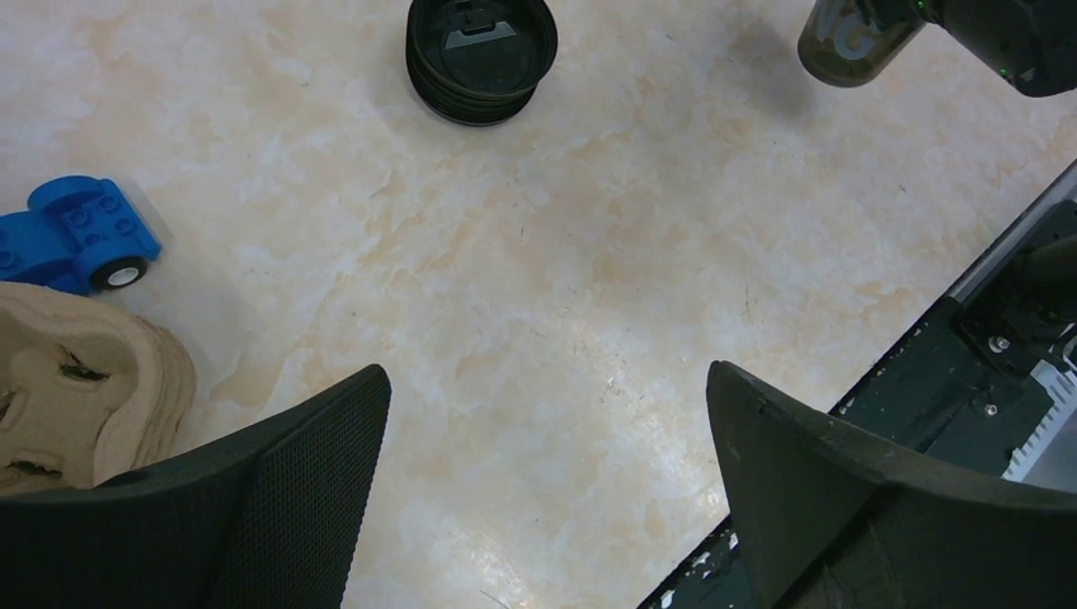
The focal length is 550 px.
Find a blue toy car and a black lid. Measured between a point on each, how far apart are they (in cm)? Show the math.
Blue toy car: pixel (80, 246), depth ≈ 29.2 cm
Black lid: pixel (480, 41), depth ≈ 35.1 cm
Offset in the image plane ≈ 25.0 cm
Depth offset = 35.1 - 29.2 = 5.9 cm
Distance = √(offset in the image plane² + depth offset²) = √(25.0² + 5.9²) = 25.7 cm
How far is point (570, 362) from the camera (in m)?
0.358
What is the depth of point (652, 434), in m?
0.357
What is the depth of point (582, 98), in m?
0.416
